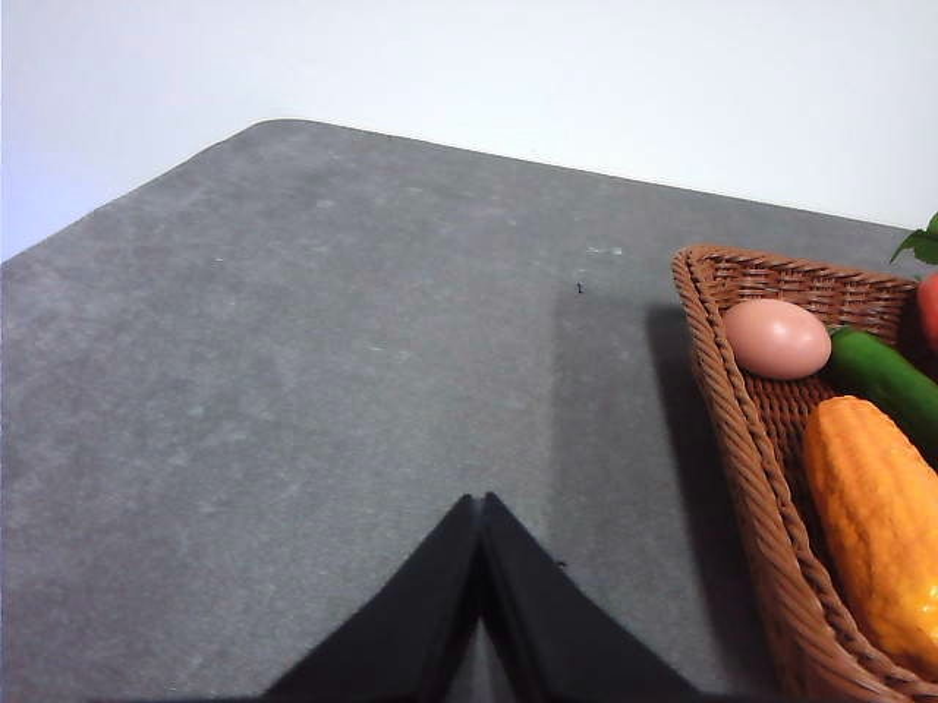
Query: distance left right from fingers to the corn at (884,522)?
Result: The off-center distance of the corn at (884,522) from the gripper centerline is 14.6 centimetres right.
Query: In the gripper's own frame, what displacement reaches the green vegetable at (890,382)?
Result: Using the gripper's own axes, the move from the fingertips to the green vegetable at (890,382) is 22.3 centimetres right, 7.3 centimetres down and 23.3 centimetres forward.
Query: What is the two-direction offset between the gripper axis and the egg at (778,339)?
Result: To line the gripper up with the egg at (778,339) in its own frame, it should move 17.0 centimetres right and 5.6 centimetres down.
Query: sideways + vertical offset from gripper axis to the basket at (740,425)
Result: To line the gripper up with the basket at (740,425) in its own frame, it should move 10.3 centimetres right and 5.0 centimetres down.
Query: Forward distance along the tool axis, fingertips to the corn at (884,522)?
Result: The along-axis distance from the fingertips to the corn at (884,522) works out to 10.2 centimetres.
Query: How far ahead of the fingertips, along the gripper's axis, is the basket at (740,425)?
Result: The approach-axis offset between the TCP and the basket at (740,425) is 13.5 centimetres.
